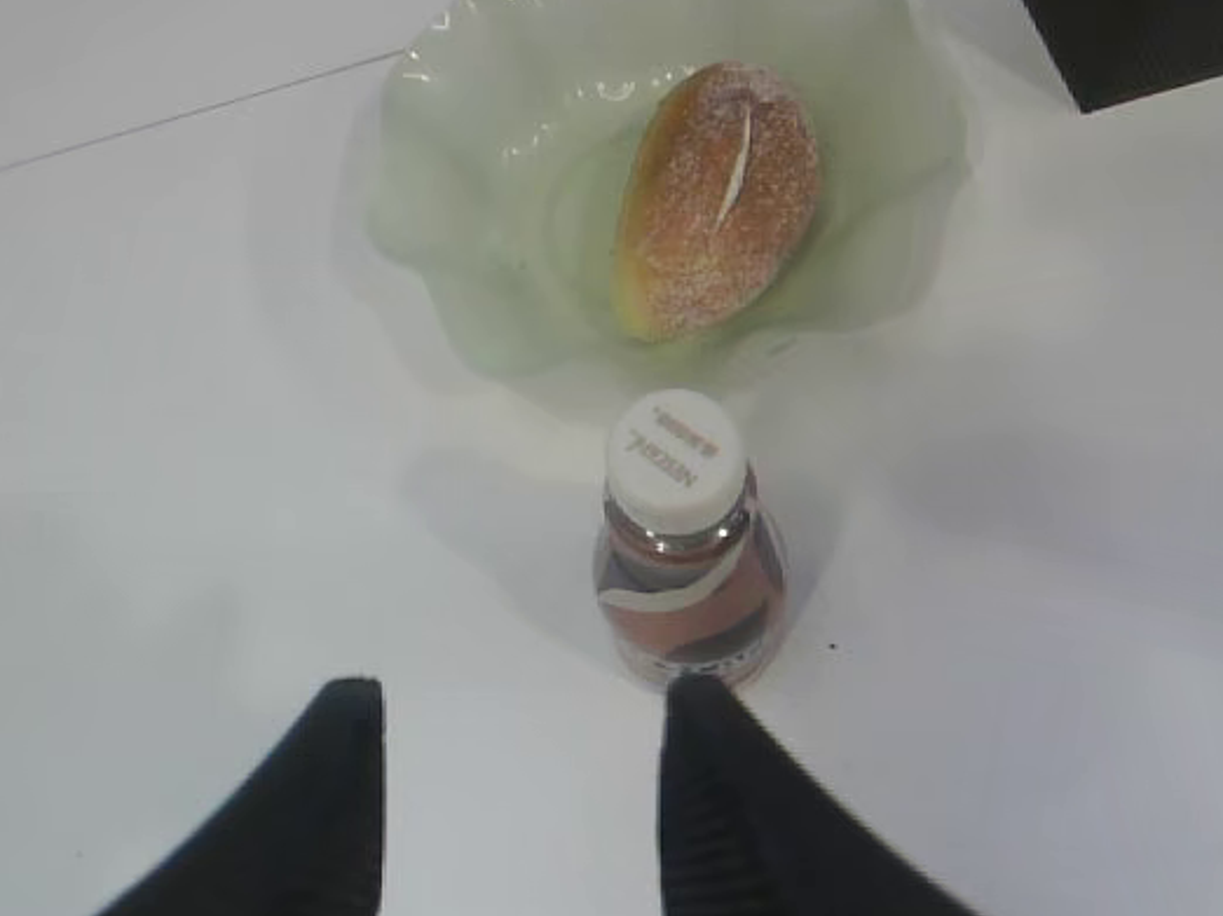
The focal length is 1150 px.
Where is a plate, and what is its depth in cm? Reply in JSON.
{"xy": [521, 101], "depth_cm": 48.6}
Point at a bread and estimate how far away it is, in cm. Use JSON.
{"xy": [722, 190], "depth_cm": 40.3}
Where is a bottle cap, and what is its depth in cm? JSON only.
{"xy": [675, 458], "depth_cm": 25.8}
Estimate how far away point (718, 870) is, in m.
0.095
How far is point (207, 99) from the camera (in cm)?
54.8
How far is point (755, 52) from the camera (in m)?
0.476
